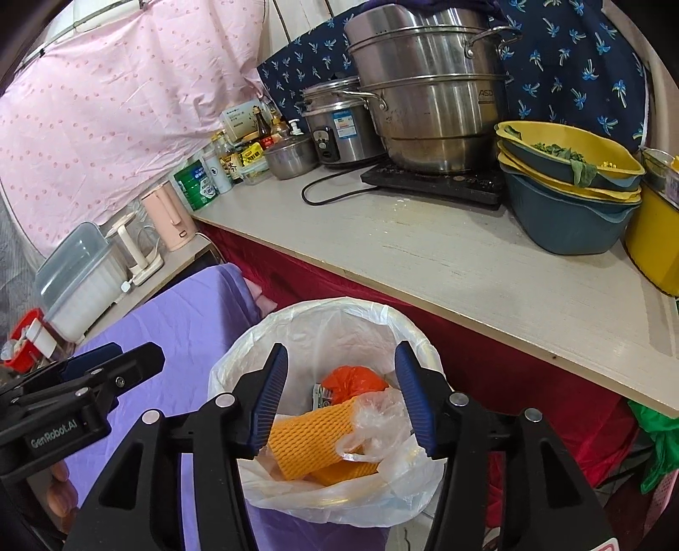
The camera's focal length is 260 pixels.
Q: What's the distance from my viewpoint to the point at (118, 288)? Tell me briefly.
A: That's 66.9 cm.
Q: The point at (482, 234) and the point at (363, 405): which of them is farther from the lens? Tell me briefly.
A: Probably the point at (482, 234).
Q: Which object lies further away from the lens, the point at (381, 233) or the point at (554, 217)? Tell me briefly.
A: The point at (381, 233) is the more distant one.
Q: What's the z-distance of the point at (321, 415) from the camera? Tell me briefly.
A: Looks like 27.1 cm.
